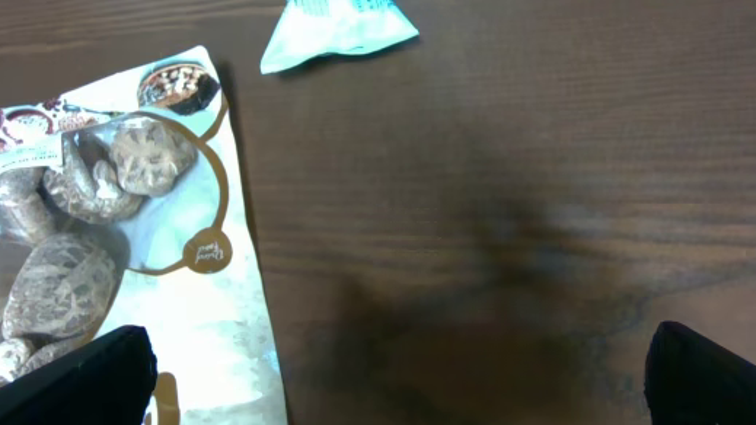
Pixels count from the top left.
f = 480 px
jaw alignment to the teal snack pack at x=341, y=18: 0.7 inches to the left, 1.6 inches up
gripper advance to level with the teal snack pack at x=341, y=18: 7.8 inches
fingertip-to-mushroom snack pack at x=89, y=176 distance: 7.6 inches
